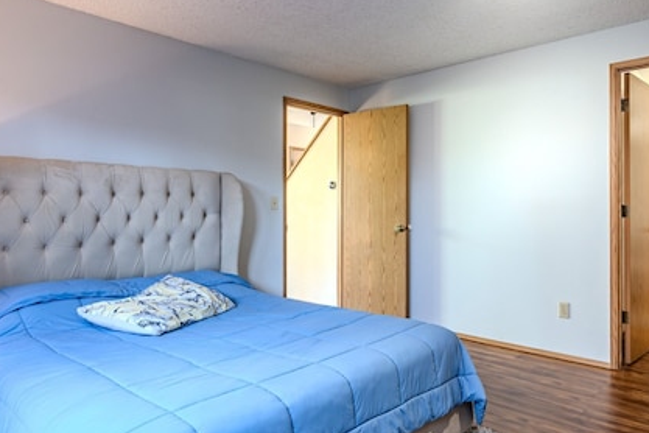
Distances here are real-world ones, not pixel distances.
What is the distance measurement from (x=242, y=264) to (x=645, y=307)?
315cm

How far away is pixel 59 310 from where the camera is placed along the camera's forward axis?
2.23m

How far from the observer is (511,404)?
8.43ft

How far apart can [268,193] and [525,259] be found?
2.17 metres

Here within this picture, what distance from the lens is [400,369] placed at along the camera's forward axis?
1736 mm

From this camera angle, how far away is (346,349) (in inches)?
69.5

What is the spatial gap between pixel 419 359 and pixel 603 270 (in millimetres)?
2012

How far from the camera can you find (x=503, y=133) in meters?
3.55

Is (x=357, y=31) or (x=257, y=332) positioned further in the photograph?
(x=357, y=31)

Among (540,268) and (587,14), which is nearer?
(587,14)

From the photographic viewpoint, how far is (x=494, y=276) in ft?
11.9

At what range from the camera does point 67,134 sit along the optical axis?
9.23 ft

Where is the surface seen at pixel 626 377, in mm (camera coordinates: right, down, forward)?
(2012, 1068, 2891)

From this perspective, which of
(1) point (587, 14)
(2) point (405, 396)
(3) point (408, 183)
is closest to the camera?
(2) point (405, 396)

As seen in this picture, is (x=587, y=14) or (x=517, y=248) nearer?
(x=587, y=14)

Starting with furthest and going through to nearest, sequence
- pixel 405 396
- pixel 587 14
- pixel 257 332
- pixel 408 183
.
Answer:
pixel 408 183 > pixel 587 14 > pixel 257 332 > pixel 405 396

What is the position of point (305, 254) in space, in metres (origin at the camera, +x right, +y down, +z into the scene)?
(-0.20, 0.44, 5.27)

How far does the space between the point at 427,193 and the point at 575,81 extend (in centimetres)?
151

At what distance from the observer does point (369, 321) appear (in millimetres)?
2168

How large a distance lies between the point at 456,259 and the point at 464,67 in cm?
167

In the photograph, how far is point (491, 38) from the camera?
10.4 feet

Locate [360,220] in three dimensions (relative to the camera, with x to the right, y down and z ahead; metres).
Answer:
(0.37, 0.03, 4.42)

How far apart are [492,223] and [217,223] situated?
2.19m
